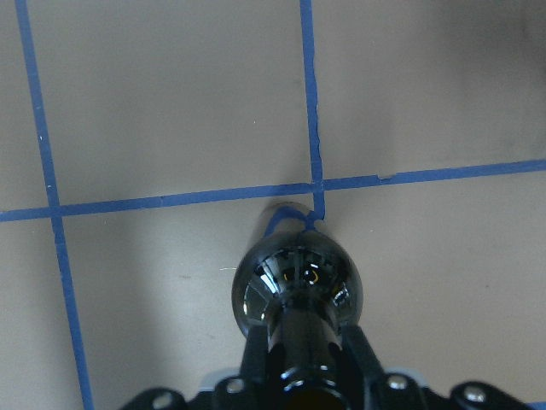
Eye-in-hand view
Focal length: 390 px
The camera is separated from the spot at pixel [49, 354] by 383 mm.
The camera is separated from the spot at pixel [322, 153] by 353 mm.
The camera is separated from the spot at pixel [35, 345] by 382 mm.
